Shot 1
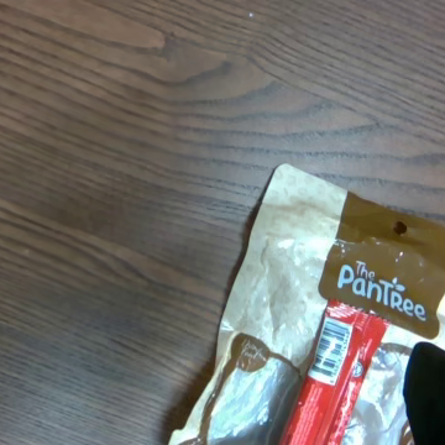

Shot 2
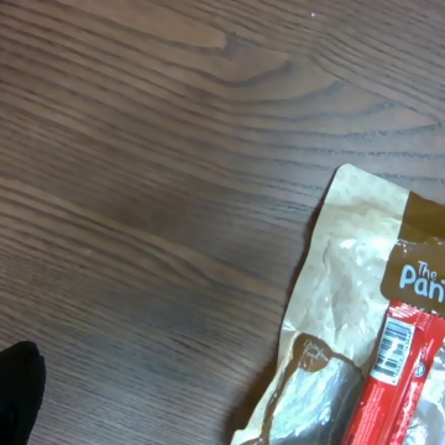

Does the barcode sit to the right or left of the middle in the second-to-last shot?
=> Right.
